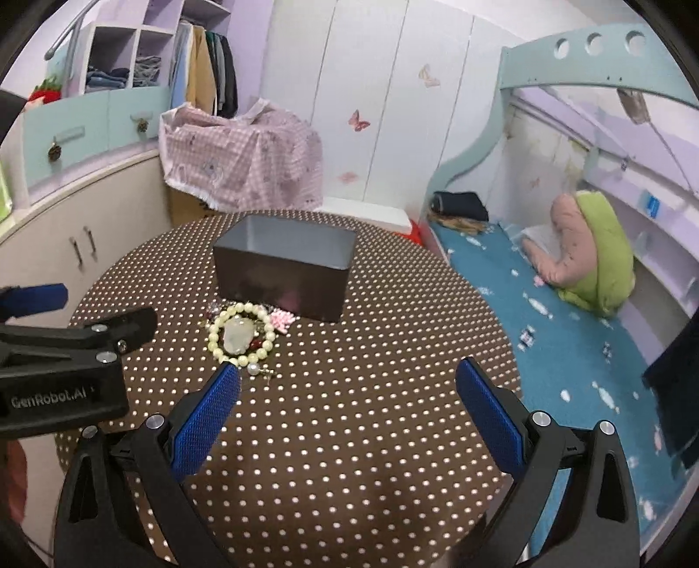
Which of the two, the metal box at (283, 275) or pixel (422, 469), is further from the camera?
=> The metal box at (283, 275) is further.
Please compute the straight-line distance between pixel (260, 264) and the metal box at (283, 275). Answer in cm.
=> Straight line: 2.6 cm.
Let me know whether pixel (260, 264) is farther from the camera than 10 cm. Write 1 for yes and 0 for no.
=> 1
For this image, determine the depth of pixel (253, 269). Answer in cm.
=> It's about 26.3 cm away.
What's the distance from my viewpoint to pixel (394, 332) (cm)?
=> Roughly 29.4 cm from the viewpoint.
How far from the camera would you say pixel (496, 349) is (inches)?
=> Estimated at 11.3 in.
